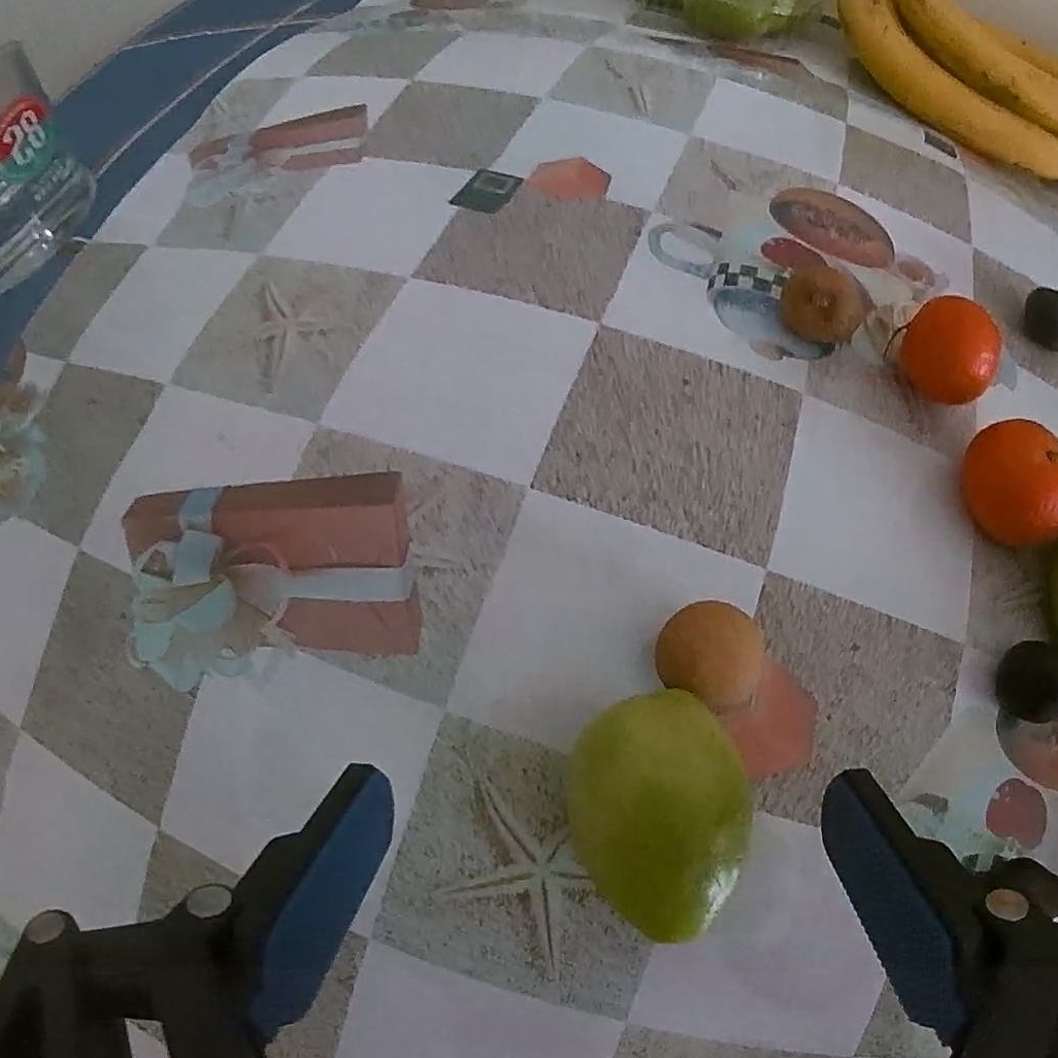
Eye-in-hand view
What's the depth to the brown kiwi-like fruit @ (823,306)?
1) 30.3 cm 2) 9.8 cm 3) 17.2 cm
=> 3
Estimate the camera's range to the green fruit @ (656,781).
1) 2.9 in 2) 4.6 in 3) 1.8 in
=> 2
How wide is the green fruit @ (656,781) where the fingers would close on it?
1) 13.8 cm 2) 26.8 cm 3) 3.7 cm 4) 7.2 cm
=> 3
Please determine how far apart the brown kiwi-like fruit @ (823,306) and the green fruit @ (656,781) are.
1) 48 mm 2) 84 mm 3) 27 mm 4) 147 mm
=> 4
